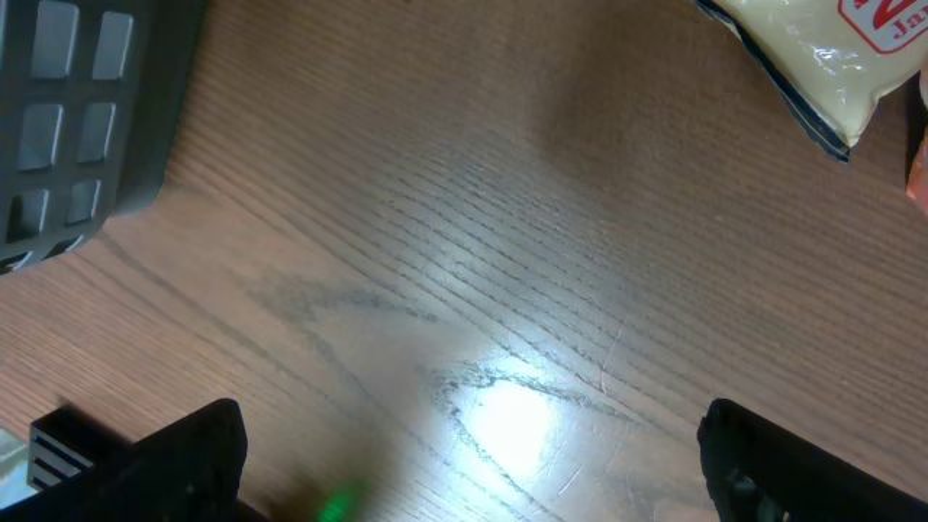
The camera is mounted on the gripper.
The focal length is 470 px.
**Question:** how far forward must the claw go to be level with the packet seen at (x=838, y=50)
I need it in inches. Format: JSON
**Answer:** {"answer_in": 2.9}

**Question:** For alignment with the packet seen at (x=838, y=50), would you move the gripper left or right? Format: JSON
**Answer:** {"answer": "right"}

